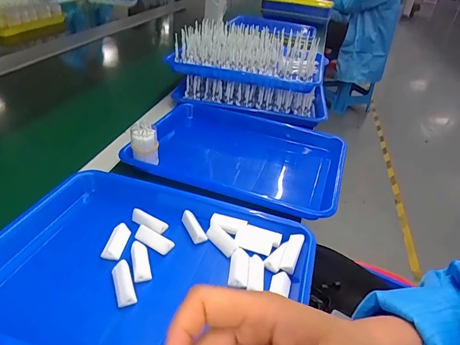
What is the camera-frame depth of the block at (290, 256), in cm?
40.2
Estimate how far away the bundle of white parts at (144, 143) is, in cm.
52.9
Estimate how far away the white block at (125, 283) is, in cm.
36.0
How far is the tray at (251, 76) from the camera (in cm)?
78.4
